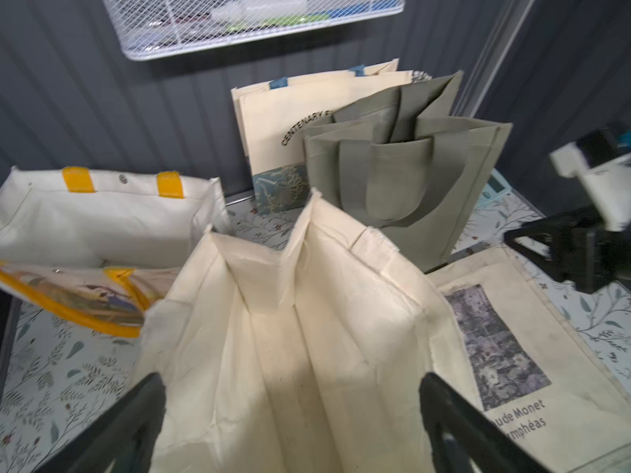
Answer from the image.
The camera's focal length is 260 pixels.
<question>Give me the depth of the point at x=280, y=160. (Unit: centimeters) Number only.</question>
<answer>56.4</answer>
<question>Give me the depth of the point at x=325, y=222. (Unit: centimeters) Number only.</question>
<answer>28.2</answer>
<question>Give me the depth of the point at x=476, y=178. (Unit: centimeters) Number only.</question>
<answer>39.0</answer>
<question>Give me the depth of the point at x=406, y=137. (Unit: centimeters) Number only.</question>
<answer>42.8</answer>
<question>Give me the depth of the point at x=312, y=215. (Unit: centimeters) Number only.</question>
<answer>28.3</answer>
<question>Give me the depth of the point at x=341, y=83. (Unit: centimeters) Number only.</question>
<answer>52.1</answer>
